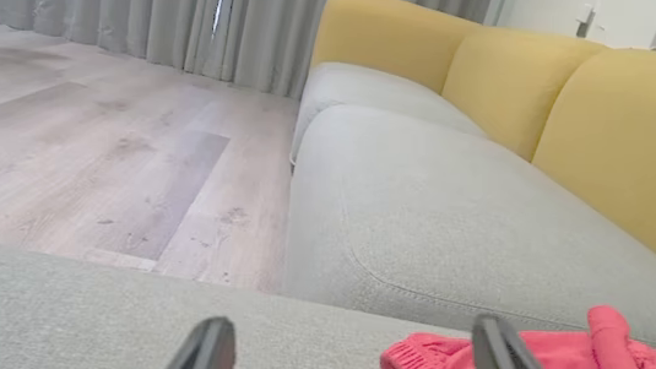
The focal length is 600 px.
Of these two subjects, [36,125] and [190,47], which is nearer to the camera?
[36,125]

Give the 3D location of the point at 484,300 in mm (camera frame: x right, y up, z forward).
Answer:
(163, -120, 604)

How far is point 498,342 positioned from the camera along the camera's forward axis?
95 mm

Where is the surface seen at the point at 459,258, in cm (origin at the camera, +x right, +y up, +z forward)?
(14.6, -8.1, 65.5)

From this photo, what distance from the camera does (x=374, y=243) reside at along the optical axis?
670 millimetres

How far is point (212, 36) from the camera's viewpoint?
3650 millimetres

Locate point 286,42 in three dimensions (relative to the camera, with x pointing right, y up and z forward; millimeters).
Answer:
(-232, 803, 3649)

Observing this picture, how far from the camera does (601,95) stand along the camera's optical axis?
1.408 meters

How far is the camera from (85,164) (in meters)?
1.692

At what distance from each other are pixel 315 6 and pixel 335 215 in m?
3.003

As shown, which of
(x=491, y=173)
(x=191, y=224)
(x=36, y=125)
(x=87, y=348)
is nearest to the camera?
(x=87, y=348)

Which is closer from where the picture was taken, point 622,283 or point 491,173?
point 622,283

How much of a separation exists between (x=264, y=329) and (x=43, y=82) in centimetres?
240.2

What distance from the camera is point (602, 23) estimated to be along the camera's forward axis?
2153 millimetres

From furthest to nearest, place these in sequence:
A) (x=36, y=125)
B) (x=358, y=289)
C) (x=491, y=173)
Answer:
(x=36, y=125) → (x=491, y=173) → (x=358, y=289)

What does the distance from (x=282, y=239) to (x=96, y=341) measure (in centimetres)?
123.7

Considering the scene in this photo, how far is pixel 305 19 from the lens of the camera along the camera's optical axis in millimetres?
3624

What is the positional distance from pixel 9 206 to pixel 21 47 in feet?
6.646

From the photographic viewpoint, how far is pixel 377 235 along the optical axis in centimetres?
68.7

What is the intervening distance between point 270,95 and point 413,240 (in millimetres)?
3100

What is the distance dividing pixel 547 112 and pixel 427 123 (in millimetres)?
418

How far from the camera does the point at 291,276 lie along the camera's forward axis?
2.741 feet

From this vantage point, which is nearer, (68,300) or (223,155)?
(68,300)
